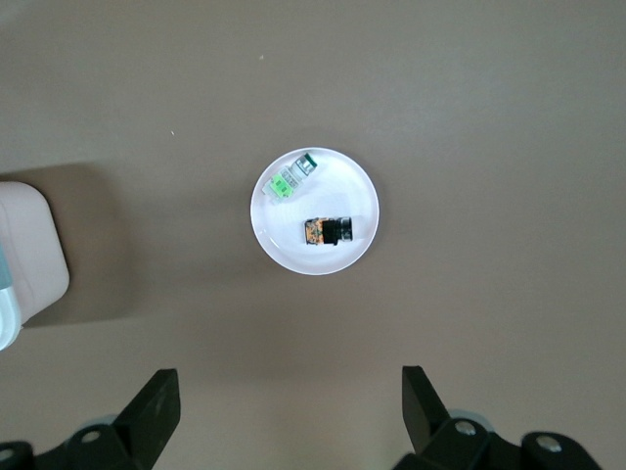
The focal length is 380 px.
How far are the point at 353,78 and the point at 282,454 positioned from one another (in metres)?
0.627

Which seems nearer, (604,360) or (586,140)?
(586,140)

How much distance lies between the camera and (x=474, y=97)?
0.504 meters

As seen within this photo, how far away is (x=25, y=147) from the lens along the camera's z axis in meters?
0.574

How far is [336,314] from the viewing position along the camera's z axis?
593mm

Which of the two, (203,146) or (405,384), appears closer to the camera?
(405,384)

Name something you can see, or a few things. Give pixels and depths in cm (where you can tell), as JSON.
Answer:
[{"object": "small white plate", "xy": [292, 251], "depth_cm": 57.2}, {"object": "orange switch", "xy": [329, 231], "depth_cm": 53.6}, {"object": "green-and-clear component", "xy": [290, 177]}]

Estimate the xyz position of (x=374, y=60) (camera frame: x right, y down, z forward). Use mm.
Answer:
(79, -236, 505)

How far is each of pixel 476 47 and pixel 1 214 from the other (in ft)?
2.146

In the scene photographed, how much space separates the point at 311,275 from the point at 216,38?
0.362 metres

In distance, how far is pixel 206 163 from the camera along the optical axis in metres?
0.556

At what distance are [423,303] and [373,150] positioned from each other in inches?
9.50

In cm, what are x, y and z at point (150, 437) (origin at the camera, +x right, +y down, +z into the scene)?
(-5.4, 6.6, 12.4)

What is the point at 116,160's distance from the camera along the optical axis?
1.858 ft

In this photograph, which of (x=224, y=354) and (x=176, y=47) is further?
(x=224, y=354)

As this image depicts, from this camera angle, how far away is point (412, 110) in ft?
1.689

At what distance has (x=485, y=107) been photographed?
0.506 meters

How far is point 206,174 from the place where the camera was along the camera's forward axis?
56.0 centimetres
